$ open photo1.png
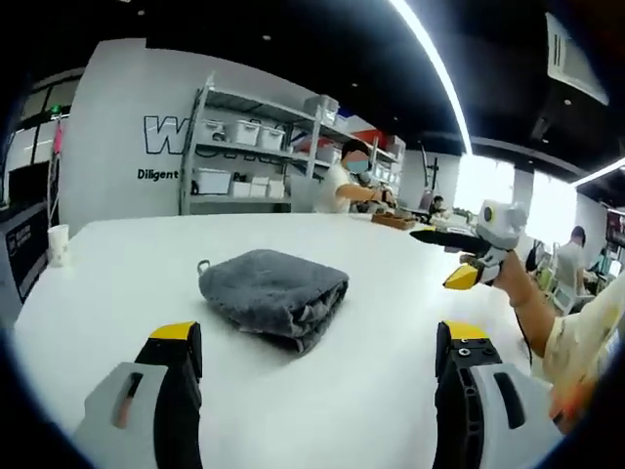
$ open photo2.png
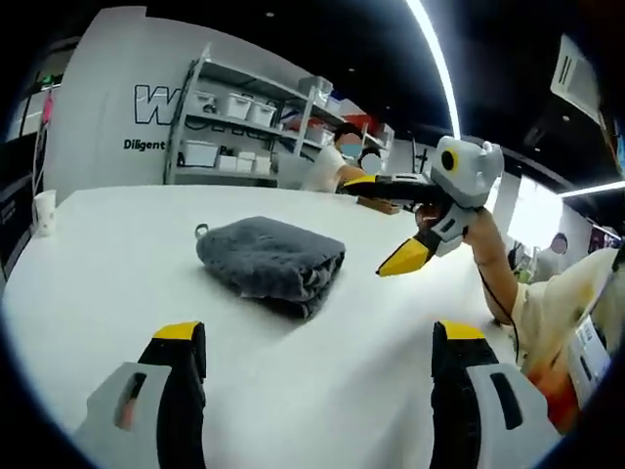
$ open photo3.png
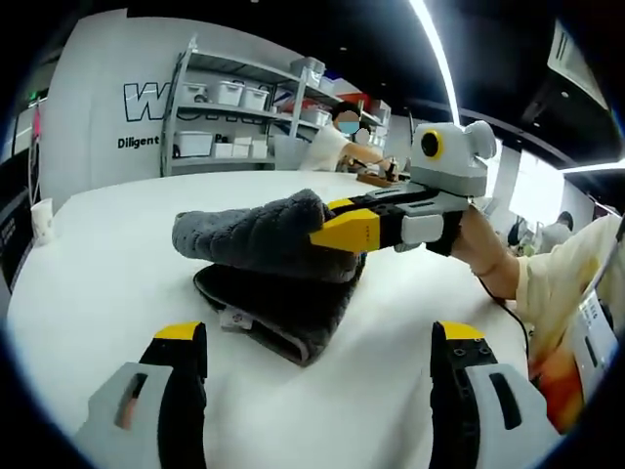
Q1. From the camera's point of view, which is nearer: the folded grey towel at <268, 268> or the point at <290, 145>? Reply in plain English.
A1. The folded grey towel at <268, 268> is nearer.

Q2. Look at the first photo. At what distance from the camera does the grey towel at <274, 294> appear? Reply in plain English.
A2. Roughly 0.8 feet.

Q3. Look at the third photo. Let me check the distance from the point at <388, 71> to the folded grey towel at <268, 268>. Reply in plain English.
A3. About 14.5 feet apart.

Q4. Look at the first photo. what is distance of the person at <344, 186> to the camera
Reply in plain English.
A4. It's roughly 5.0 feet from the lens.

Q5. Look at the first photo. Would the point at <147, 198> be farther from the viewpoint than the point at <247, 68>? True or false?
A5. false

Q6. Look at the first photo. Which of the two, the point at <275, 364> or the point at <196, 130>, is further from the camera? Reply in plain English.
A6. Farther: the point at <196, 130>

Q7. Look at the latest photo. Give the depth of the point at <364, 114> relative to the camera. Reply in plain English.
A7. Looks like 11.6 feet.

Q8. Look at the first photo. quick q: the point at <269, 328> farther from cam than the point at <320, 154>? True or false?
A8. false

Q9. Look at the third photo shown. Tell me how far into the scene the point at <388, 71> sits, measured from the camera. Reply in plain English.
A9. About 9.4 feet from the camera.

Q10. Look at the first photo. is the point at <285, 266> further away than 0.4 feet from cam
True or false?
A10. true

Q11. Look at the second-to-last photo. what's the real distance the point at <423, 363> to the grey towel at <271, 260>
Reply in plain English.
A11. The distance is about 0.8 feet.

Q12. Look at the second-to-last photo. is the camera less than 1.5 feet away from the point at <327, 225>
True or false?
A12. false

